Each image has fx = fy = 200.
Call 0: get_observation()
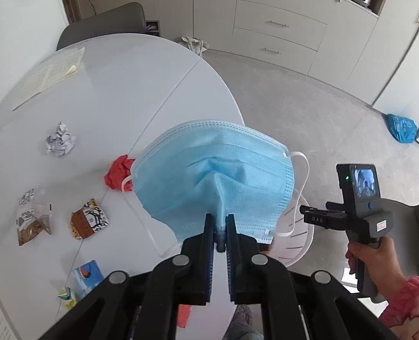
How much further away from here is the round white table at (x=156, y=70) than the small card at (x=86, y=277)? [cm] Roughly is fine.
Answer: 25 cm
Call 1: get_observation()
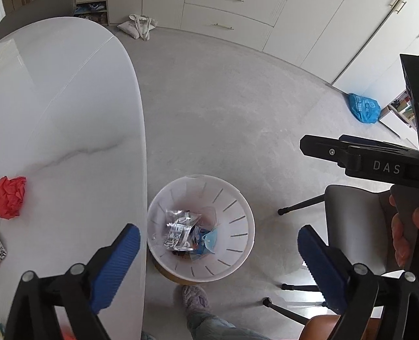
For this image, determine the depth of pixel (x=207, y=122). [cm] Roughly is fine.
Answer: 123 cm
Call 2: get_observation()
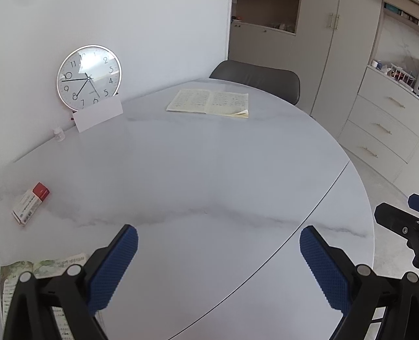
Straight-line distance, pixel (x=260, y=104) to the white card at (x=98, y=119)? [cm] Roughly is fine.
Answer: 65 cm
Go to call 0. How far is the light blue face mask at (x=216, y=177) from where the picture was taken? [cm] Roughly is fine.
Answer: 13 cm
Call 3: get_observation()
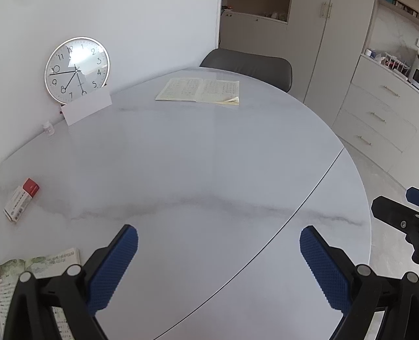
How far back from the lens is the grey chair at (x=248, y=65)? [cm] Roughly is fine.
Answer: 92 cm
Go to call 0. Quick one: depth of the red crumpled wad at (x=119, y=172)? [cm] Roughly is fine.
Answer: 27 cm
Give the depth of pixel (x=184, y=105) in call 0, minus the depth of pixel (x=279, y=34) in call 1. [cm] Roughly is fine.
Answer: -101 cm
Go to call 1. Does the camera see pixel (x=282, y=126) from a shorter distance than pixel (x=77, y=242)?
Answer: No
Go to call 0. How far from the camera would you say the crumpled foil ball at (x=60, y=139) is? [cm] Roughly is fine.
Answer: 31 cm
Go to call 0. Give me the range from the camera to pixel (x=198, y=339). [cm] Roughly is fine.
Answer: 20 cm
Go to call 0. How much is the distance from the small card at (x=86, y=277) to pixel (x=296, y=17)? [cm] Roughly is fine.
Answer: 198 cm
